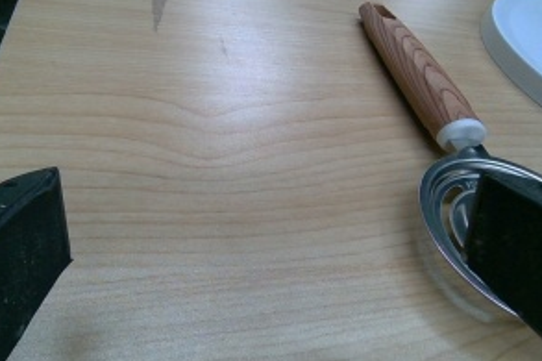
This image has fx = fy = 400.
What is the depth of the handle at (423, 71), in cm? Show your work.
True size ≈ 1.9 cm
Edges: (402, 87), (436, 63)
Size in pixels = √((436 − 402)² + (87 − 63)²) = 42 px
Depth = focal length × true size / size in pixels = 400 × 1.9 / 42 = 18.1 cm
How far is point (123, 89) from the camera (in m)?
0.177
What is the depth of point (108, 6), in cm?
22.0
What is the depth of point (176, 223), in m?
0.137
